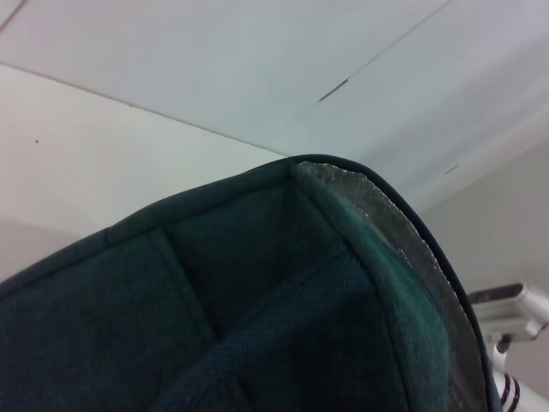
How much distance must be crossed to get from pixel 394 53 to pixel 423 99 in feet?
0.61

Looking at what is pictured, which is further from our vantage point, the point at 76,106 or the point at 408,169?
the point at 408,169

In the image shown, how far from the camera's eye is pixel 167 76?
1.587 ft

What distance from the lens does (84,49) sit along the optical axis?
412 millimetres

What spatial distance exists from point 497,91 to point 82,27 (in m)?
0.70

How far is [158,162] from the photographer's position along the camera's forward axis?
1.625 feet

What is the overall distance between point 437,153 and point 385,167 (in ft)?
0.43

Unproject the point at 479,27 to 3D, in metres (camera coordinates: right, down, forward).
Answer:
(0.253, -0.218, 0.633)

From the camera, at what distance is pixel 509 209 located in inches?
58.17

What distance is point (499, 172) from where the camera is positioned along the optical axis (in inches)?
57.96

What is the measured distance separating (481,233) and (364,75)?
1044 mm

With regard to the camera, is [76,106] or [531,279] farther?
[531,279]

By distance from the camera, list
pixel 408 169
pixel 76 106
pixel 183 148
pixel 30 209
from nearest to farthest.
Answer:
1. pixel 30 209
2. pixel 76 106
3. pixel 183 148
4. pixel 408 169

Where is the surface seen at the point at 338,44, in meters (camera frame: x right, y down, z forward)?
(0.072, -0.170, 0.545)

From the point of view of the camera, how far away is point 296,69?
560mm

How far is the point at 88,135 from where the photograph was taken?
1.413 ft

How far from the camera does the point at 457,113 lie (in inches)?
35.14
